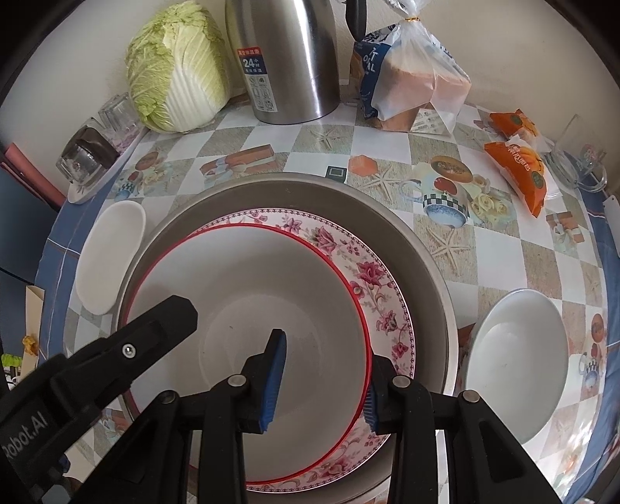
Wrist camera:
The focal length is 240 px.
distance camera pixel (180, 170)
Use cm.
It's about 27.0 centimetres away.

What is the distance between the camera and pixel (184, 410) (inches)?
It's 2.4 inches away.

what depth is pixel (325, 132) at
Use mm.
264 millimetres, roughly.

